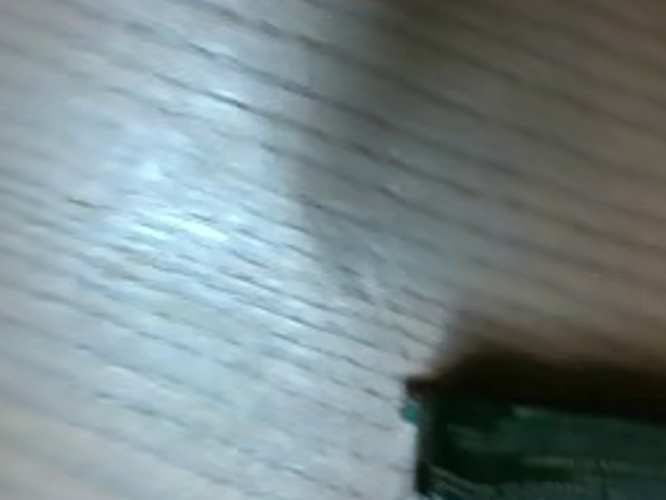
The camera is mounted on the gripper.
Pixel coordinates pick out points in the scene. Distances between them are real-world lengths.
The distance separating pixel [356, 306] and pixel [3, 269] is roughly 0.053 m.
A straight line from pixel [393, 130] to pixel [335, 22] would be 0.015 m long.
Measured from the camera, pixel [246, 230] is 0.124 m away.
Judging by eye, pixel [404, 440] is 0.140 m from the camera.
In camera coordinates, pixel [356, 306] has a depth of 0.128 m.
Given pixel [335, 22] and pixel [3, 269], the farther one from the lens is pixel [3, 269].
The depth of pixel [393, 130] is 0.113 m.
